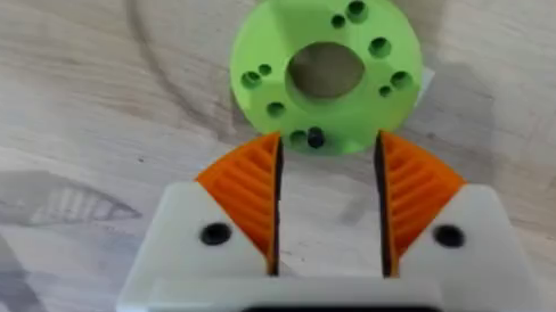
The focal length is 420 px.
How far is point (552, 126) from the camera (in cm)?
22.9
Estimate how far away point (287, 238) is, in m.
0.275
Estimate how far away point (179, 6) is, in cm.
19.6
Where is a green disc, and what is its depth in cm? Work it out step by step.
Location: (328, 8)
Opposite edges: (230, 66), (420, 66)
Apparent size = 420 - 230 = 190 px
Actual size: about 8.6 cm
Distance from the camera = focal length * actual size / apparent size = 420 * 8.6 / 190 = 19.0 cm
